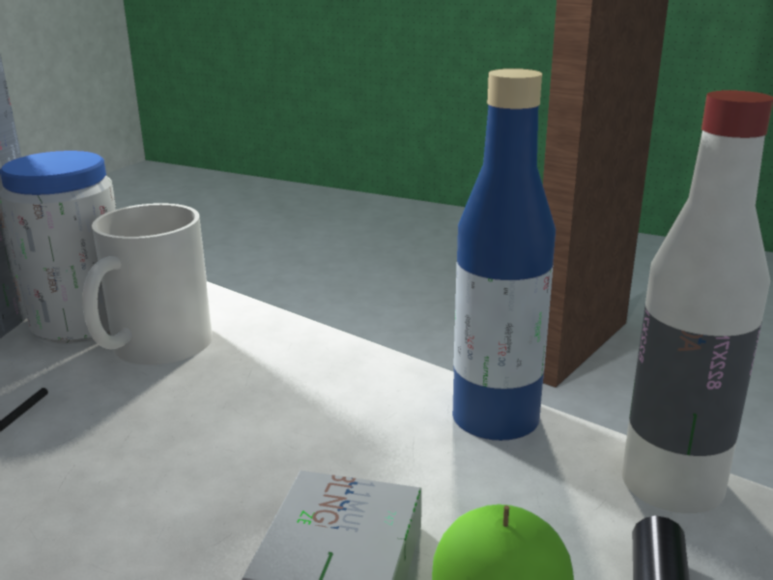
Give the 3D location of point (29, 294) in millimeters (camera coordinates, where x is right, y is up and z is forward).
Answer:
(-285, -3, 632)

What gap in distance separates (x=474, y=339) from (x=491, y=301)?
3.1 centimetres

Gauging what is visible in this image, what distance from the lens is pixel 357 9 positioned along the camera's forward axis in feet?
12.24

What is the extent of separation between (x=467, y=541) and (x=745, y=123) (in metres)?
0.23

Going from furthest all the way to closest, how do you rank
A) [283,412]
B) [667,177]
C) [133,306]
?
[667,177] → [133,306] → [283,412]

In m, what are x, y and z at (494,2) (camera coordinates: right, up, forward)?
(0.467, 1.246, 3.430)

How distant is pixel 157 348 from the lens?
0.61 meters

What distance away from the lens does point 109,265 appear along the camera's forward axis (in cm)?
57.1

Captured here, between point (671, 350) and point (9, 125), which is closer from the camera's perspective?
point (671, 350)

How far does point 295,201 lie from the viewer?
3.97 metres

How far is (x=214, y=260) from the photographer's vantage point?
327.1cm

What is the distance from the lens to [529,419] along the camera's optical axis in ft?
1.71

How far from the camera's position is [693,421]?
429 millimetres

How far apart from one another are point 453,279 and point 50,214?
8.283 feet

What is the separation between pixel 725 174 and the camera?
38.8 centimetres

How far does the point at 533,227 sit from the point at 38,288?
0.40 meters

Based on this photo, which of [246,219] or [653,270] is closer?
[653,270]
